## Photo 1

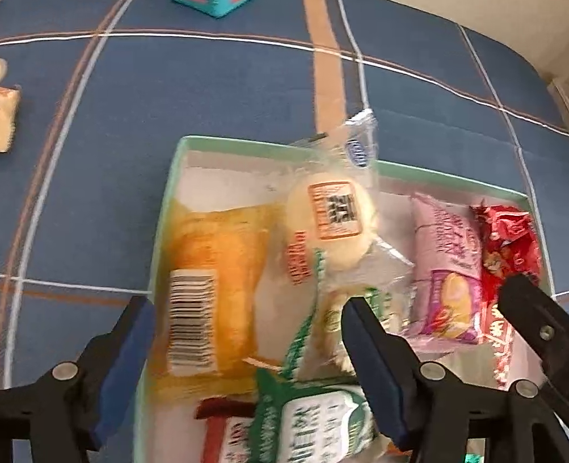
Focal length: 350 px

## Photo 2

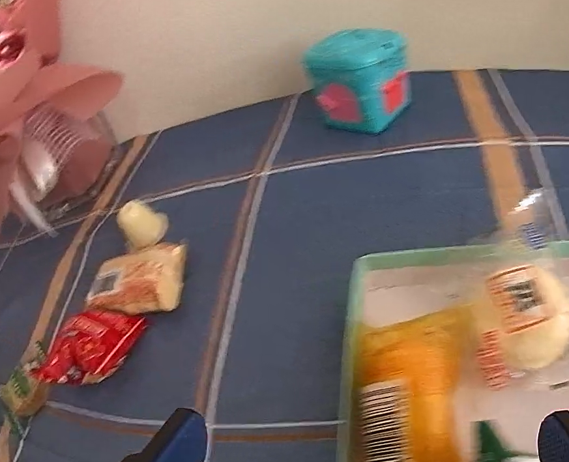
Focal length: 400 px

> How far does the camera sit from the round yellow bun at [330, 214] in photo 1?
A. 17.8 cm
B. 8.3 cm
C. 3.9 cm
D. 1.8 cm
A
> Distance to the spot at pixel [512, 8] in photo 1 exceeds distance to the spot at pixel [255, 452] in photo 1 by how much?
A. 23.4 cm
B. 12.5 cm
A
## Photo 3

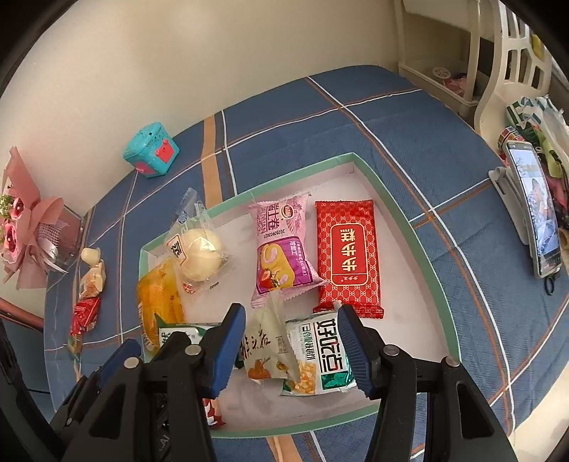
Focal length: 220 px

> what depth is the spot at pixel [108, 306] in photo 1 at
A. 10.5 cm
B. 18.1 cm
B
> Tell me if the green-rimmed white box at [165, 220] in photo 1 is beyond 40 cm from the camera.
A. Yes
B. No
B
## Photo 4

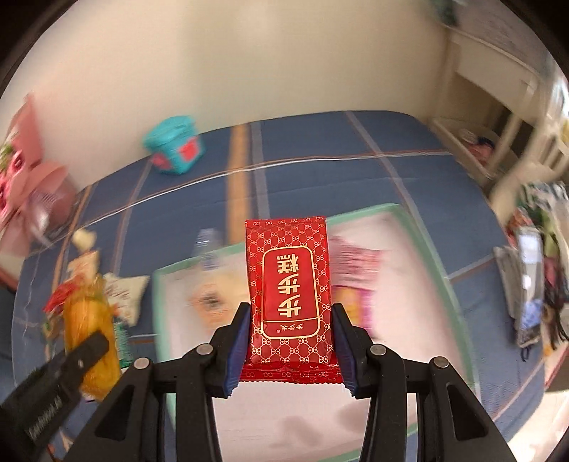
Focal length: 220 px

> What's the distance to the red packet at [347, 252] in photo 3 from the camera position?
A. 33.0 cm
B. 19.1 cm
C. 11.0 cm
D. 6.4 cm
B
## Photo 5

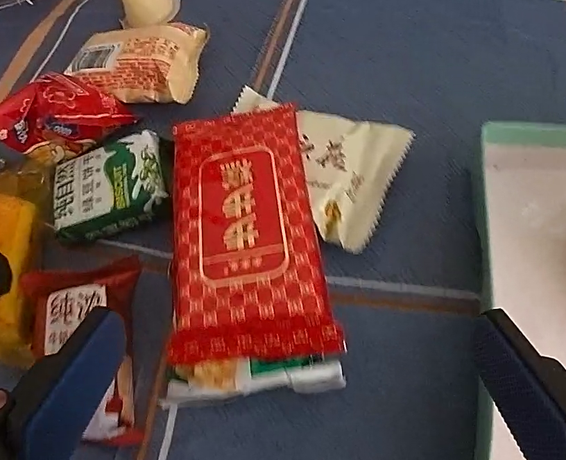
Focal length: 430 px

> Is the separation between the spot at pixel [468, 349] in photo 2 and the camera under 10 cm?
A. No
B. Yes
A
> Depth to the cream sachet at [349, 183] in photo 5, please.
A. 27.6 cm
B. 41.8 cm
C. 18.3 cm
C
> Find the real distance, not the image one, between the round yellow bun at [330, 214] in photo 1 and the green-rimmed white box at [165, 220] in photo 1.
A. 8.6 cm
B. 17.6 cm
A
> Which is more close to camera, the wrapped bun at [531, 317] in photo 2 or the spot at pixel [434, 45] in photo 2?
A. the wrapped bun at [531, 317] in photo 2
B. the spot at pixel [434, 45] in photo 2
A
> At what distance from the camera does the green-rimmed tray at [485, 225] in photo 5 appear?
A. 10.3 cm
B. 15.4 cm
B
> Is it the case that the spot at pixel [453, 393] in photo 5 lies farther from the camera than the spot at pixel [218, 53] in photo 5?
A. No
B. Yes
A
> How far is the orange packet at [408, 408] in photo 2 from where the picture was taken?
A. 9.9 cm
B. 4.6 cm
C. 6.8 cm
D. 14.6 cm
D
